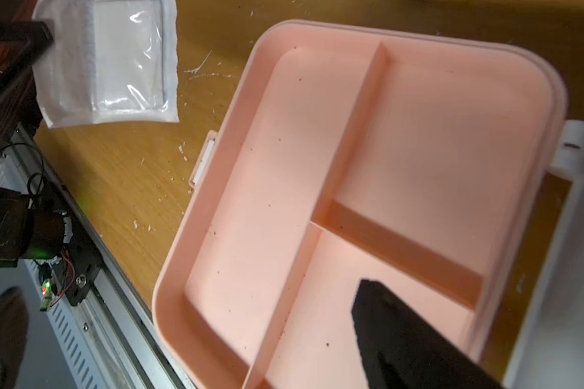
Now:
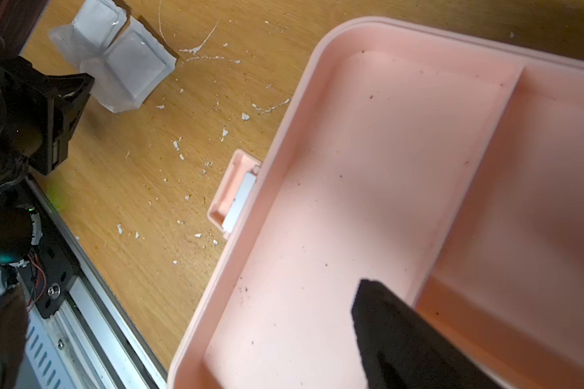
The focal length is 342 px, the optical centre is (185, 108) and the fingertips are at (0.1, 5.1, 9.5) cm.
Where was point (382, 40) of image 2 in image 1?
[299, 37]
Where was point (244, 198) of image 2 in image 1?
[206, 157]
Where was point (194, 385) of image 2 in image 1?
[175, 311]
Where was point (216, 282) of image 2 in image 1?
[186, 221]
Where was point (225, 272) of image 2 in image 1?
[195, 215]
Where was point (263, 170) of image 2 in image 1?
[220, 135]
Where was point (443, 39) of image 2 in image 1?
[335, 30]
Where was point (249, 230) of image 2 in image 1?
[212, 182]
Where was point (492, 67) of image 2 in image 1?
[364, 46]
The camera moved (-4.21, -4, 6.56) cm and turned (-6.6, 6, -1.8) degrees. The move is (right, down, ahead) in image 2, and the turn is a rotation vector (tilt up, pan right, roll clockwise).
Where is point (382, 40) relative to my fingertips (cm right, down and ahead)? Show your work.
Match in image 1: (299, 37)
Lens distortion: small
With the camera's turn undone = (299, 37) rotated by (6.6, -6, 1.8) degrees = (266, 1)
Parallax in x = 266 - 382 = -116 px
Pixels from centre = 266 - 185 = 81 px
Depth = (focal length * move right - pixels from centre * move ahead) / parallax = (342 * (-4.21) - 81 * 6.56) / (-116) = (-1439.82 - 531.36) / (-116) = -1971.18 / (-116) = 17.0 cm
Right of the camera ≈ 9.8 cm
Down from the camera ≈ -3.2 cm
Offset = (right, down, depth) - fingertips = (9.8, -3.2, 17.0) - (0.1, 5.1, 9.5) = (9.7, -8.3, 7.5) cm
Between the fingers? no
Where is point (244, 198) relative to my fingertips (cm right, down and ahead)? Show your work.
Match in image 1: (206, 157)
Lens distortion: small
With the camera's turn undone = (206, 157) rotated by (6.6, -6, 1.8) degrees = (169, 117)
Parallax in y = 117 - 198 = -81 px
Pixels from centre = 117 - 108 = 9 px
Depth = (focal length * move down - pixels from centre * move ahead) / parallax = (342 * (-4) - 9 * 6.56) / (-81) = (-1368 - 59.04) / (-81) = -1427.04 / (-81) = 17.6 cm
Right of the camera ≈ 3.0 cm
Down from the camera ≈ 4.3 cm
Offset = (right, down, depth) - fingertips = (3.0, 4.3, 17.6) - (0.1, 5.1, 9.5) = (2.9, -0.8, 8.1) cm
Between the fingers? no
